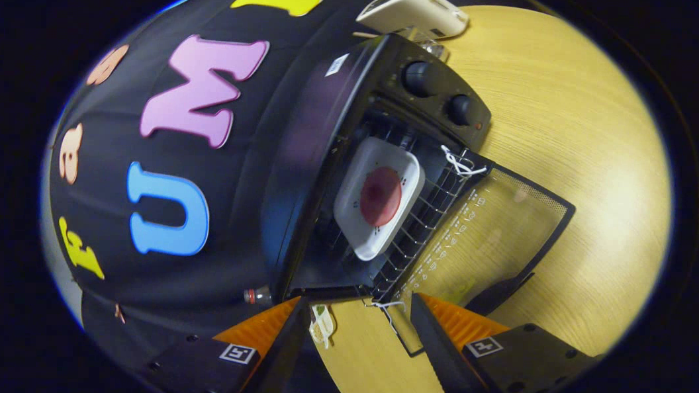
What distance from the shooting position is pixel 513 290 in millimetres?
146

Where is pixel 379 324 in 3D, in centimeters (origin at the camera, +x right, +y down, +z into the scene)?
(4.7, 24.1, 28.8)

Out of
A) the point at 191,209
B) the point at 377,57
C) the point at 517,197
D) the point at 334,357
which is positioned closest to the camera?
the point at 377,57

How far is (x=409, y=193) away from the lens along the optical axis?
220mm

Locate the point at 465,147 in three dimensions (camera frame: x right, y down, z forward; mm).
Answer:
(124, -62, 202)

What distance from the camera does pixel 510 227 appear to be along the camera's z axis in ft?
0.58

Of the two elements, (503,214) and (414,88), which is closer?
(414,88)

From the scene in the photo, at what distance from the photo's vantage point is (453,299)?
0.681 feet

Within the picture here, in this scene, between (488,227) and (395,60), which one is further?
(488,227)

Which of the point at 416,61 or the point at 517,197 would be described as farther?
the point at 517,197

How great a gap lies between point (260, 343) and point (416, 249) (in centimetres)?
21.3

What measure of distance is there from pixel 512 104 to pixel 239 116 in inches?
21.93

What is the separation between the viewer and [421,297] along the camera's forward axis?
0.410 feet

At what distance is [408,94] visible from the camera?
138 millimetres

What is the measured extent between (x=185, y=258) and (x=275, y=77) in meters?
0.65

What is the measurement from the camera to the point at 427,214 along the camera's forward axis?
9.25 inches

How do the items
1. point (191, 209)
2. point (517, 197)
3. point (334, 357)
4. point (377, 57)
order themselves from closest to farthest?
point (377, 57) < point (517, 197) < point (334, 357) < point (191, 209)

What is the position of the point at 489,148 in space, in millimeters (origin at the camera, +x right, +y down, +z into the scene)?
(170, -70, 215)

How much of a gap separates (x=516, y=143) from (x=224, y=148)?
587 millimetres

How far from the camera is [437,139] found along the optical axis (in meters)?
0.19

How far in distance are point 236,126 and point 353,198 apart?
0.39m

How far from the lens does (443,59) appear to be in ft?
0.95

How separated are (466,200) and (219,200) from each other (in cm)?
56.6
